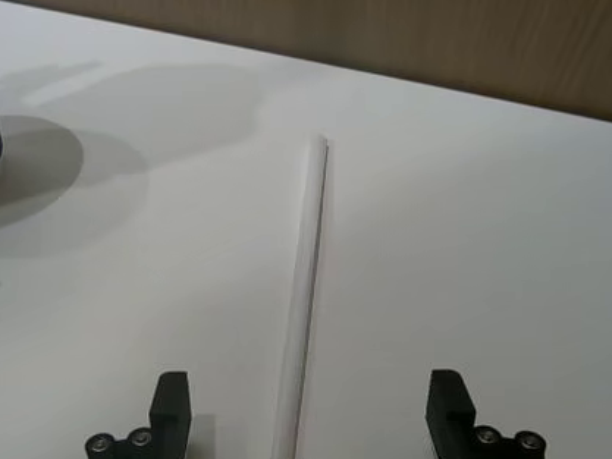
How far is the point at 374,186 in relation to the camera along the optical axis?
27.7 centimetres

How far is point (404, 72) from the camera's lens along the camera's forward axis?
34.9 centimetres

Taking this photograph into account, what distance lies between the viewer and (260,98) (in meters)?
0.331

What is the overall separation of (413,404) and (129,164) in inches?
6.78

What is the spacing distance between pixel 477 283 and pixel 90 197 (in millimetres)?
170

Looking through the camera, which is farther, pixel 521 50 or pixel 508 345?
pixel 521 50

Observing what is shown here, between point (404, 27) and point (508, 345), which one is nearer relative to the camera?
point (508, 345)

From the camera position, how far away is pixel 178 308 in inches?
8.30

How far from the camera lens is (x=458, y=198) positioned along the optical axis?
275 millimetres

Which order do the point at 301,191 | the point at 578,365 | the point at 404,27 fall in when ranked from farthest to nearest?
the point at 404,27, the point at 301,191, the point at 578,365

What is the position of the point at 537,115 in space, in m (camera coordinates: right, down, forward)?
(0.128, -0.063, 0.333)

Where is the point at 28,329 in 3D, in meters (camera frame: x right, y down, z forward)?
(-0.098, 0.035, 0.197)

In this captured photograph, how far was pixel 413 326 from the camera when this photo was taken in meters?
0.214

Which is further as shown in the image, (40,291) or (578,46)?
(578,46)

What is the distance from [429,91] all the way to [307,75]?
0.072 metres

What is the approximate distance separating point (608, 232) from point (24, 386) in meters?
0.246

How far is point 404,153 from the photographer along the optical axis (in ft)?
0.983

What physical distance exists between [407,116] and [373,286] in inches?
5.19

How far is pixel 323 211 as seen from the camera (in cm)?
26.0

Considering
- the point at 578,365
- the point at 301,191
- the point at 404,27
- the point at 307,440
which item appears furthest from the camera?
the point at 404,27

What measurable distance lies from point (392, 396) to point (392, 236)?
0.081 m

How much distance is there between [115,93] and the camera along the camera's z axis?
0.326 meters

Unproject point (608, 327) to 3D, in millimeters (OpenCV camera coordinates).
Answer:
(114, 37, 222)
